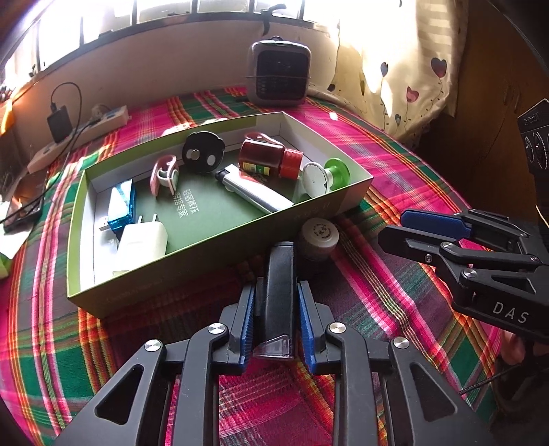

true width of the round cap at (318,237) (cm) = 2.6
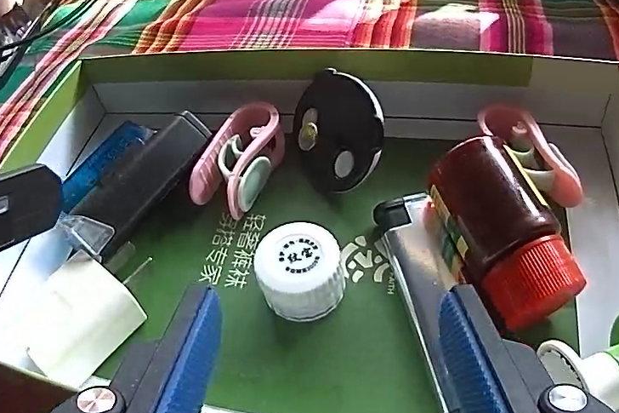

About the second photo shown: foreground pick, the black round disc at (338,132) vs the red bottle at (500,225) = red bottle
